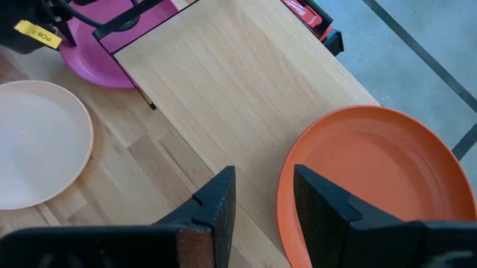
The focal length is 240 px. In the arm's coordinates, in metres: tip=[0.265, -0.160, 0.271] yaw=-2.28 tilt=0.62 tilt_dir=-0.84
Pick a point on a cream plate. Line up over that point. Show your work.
Cream plate: pixel (45, 119)
Where the gripper would land: (241, 188)
Offset right in the picture ≈ -0.292 m
Offset up in the picture ≈ 0.105 m
Picture right, in the arm's axes = (cos(yaw), sin(yaw)) = (cos(-2.28), sin(-2.28)) = (-0.651, -0.759)
Picture up, in the arm's axes = (-sin(yaw), cos(yaw)) = (0.759, -0.651)
Move = offset right * picture right + offset up * picture up = -0.292 * (-0.651, -0.759) + 0.105 * (0.759, -0.651) = (0.270, 0.153) m
New position = tip + move = (0.265, -0.160) + (0.270, 0.153) = (0.535, -0.007) m
Distance to move = sqrt(0.270^2 + 0.153^2) = 0.310 m
Already lined up (within 0.02 m)? 0.310 >= 0.02, so no
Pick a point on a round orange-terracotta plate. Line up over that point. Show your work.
Round orange-terracotta plate: pixel (368, 147)
Where the gripper would land: (241, 188)
Offset right in the picture ≈ 0.130 m
Offset up in the picture ≈ 0.040 m
Picture right, in the arm's axes = (cos(yaw), sin(yaw)) = (cos(-2.28), sin(-2.28)) = (-0.651, -0.759)
Picture up, in the arm's axes = (-sin(yaw), cos(yaw)) = (0.759, -0.651)
Move = offset right * picture right + offset up * picture up = 0.130 * (-0.651, -0.759) + 0.040 * (0.759, -0.651) = (-0.054, -0.125) m
New position = tip + move = (0.265, -0.160) + (-0.054, -0.125) = (0.211, -0.285) m
Distance to move = sqrt((-0.054)^2 + (-0.125)^2) = 0.136 m
Already lined up (within 0.02 m)? 0.136 >= 0.02, so no
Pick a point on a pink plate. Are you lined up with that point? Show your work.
Pink plate: pixel (88, 59)
Where the gripper would land: (241, 188)
Offset right in the picture ≈ -0.239 m
Offset up in the picture ≈ 0.205 m
Picture right, in the arm's axes = (cos(yaw), sin(yaw)) = (cos(-2.28), sin(-2.28)) = (-0.651, -0.759)
Picture up, in the arm's axes = (-sin(yaw), cos(yaw)) = (0.759, -0.651)
Move = offset right * picture right + offset up * picture up = -0.239 * (-0.651, -0.759) + 0.205 * (0.759, -0.651) = (0.311, 0.048) m
New position = tip + move = (0.265, -0.160) + (0.311, 0.048) = (0.576, -0.112) m
Distance to move = sqrt(0.311^2 + 0.048^2) = 0.315 m
Lined up (within 0.02 m)? 0.315 >= 0.02, so no
